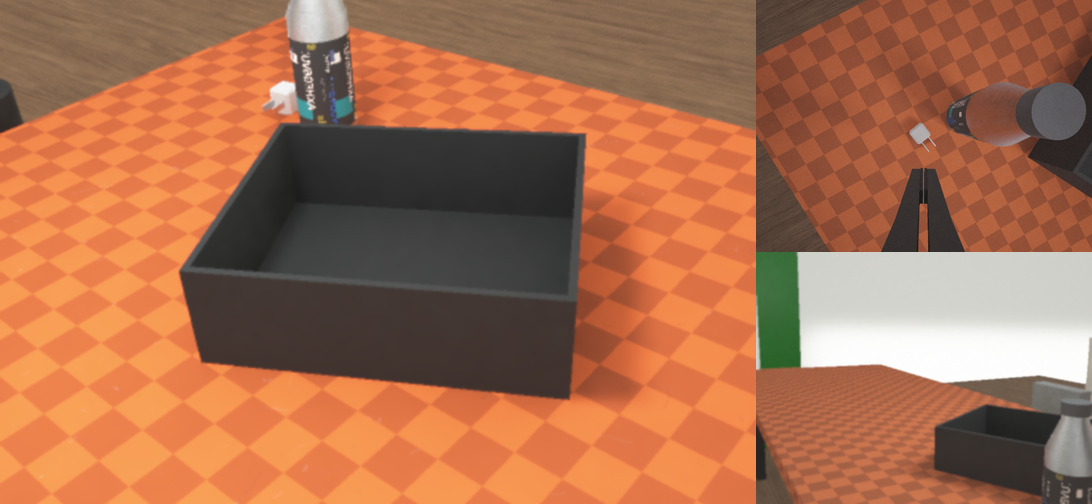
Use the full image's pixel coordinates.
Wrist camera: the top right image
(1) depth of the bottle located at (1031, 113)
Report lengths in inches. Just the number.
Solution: 3.2
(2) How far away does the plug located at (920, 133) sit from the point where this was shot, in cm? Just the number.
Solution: 22.1
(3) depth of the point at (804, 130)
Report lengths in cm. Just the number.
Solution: 23.7
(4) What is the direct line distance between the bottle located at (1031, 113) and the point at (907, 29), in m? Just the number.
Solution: 0.226
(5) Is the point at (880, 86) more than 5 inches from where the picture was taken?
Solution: Yes
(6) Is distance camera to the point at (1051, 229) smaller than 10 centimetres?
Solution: No
